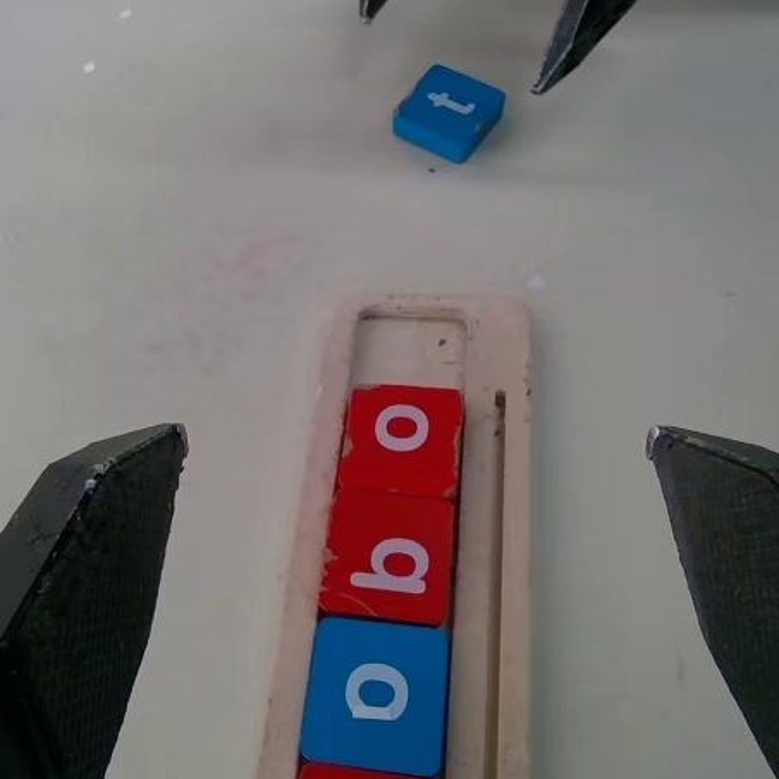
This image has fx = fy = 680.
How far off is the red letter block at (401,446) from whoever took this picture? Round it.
~18 centimetres
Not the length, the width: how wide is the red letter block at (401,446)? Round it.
~3 centimetres
